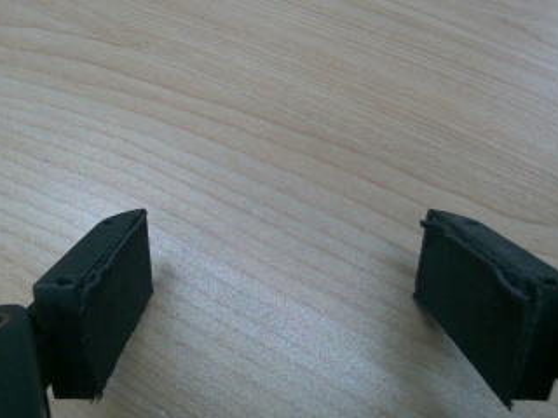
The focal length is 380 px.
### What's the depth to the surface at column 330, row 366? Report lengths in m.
0.099

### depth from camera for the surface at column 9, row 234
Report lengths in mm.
107

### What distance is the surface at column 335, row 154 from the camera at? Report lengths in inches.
5.1

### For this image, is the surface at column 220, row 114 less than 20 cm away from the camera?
yes

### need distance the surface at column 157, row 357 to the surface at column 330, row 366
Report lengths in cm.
4.5

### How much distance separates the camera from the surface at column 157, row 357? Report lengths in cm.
9.6

